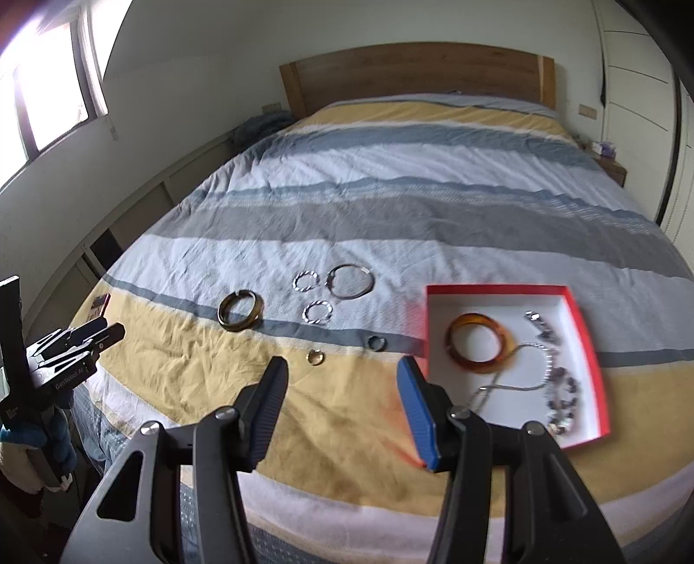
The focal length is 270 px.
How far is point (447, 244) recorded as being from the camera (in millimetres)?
403

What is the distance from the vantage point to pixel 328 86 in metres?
1.399

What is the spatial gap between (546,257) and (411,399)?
0.402m

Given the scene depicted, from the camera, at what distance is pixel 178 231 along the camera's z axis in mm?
641

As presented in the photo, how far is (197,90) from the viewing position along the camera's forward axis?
1183 mm

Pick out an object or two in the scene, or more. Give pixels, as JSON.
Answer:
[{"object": "large silver hoop", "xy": [350, 281]}, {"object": "grey ring", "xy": [375, 343]}, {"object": "red box", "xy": [586, 343]}, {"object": "gold ring", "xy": [315, 357]}, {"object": "amber bangle", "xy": [475, 343]}, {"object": "dark bangle", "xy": [241, 310]}]

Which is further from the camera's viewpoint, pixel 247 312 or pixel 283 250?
pixel 283 250

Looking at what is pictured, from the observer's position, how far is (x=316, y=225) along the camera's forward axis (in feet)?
1.705

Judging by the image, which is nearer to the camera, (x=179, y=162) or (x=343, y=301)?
(x=343, y=301)

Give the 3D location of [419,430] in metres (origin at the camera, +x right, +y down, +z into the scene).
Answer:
(0.025, 0.047, 0.079)

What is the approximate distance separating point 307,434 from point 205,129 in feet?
6.324

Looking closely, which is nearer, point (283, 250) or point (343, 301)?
point (343, 301)

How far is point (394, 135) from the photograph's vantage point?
90.4 centimetres

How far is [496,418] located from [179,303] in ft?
1.680

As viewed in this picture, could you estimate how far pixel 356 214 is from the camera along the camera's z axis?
51.7 cm

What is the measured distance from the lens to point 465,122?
0.983m

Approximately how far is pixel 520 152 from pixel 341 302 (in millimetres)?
849

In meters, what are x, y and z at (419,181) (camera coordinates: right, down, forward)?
(0.177, -0.259, 0.571)
